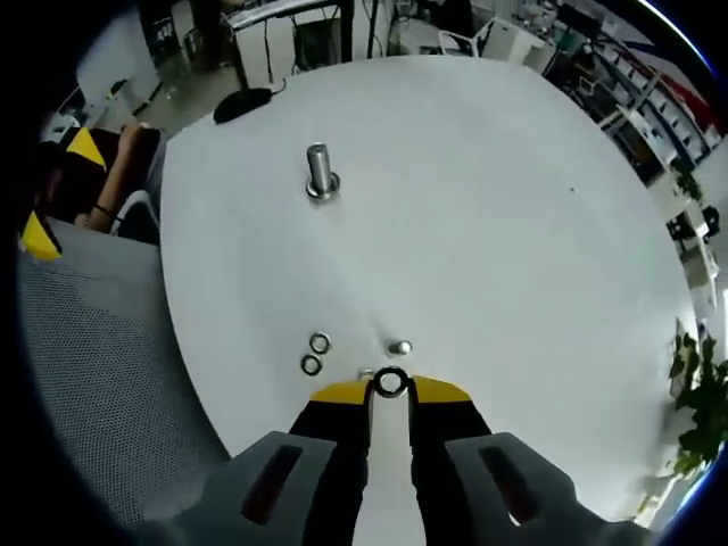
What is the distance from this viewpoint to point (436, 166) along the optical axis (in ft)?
0.87

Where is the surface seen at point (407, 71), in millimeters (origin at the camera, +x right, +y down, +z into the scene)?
(53, -413, 363)

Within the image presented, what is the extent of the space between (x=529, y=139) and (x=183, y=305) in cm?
56.0

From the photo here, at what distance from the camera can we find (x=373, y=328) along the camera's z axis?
200 millimetres

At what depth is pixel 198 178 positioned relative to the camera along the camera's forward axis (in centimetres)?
24.2

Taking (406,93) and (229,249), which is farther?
(406,93)

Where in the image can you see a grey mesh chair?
[91,375]

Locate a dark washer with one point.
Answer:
[390, 383]

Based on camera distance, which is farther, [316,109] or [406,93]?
[406,93]

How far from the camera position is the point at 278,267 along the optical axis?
0.691 feet

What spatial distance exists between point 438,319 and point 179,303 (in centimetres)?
26.8

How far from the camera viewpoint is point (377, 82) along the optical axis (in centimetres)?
33.4

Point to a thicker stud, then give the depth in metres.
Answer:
(321, 171), 0.200 metres

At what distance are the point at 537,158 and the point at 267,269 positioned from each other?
1.370 ft

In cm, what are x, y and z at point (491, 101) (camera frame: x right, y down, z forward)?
(21.8, -33.9, 35.1)

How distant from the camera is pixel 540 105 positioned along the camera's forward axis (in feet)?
1.30

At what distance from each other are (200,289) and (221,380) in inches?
3.71

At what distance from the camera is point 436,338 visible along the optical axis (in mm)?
201

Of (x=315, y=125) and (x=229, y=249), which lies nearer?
(x=229, y=249)

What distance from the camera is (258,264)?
210 millimetres
